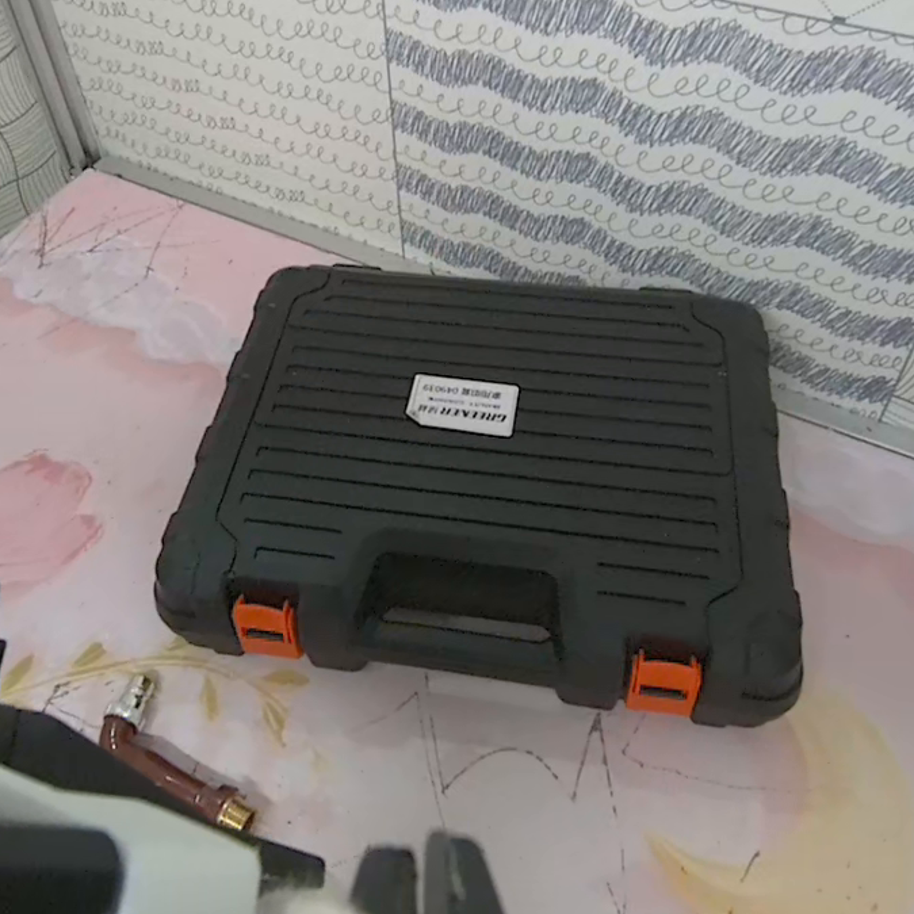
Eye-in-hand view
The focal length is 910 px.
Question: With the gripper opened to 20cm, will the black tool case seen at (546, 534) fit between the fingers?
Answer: no

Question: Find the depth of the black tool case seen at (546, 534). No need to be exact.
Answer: 53cm

